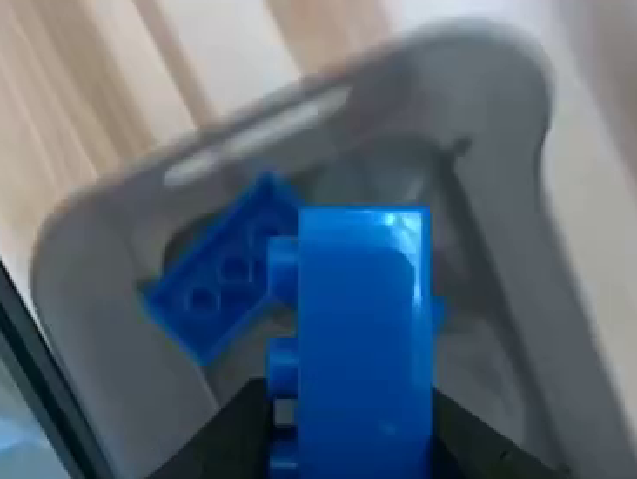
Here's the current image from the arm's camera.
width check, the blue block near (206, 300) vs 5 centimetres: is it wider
no
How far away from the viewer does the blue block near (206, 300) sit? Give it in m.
approximately 0.201 metres
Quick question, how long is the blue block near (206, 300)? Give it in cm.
approximately 6.4 centimetres
